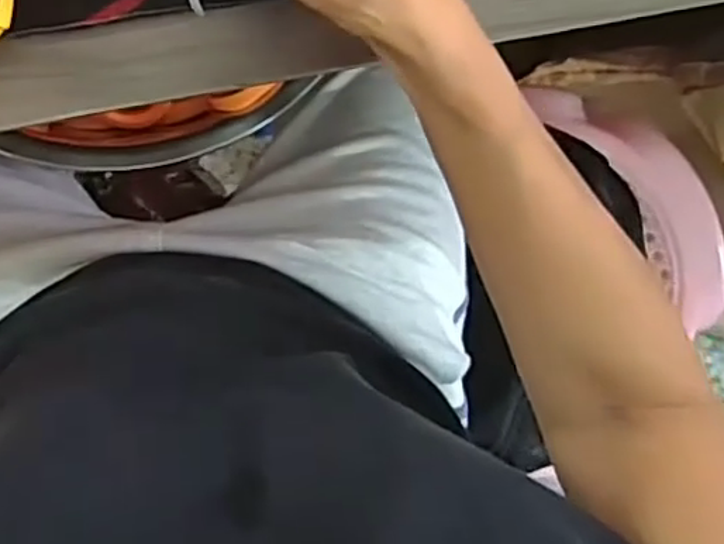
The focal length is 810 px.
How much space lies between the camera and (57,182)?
1.651 feet

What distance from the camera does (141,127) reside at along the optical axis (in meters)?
0.543

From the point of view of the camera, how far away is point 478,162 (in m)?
0.332

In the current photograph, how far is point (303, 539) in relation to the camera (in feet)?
0.769

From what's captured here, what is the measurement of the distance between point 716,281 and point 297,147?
1.273 ft

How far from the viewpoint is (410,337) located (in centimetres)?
47.4

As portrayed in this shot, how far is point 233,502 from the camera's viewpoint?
24.4cm

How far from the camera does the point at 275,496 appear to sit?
248mm

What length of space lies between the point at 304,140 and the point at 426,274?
123 millimetres

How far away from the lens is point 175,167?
22.10 inches

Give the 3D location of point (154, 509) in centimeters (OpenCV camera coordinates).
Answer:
(-6.0, 6.5, 23.6)

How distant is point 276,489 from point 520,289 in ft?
0.513

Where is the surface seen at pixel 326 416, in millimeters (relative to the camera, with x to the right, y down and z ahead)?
(-14, 47, 288)

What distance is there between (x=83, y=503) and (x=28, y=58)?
195 millimetres

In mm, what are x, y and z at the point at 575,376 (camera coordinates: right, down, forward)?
(84, 39, 364)

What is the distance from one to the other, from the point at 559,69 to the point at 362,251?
53.8 centimetres

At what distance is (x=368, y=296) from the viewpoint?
0.469 meters
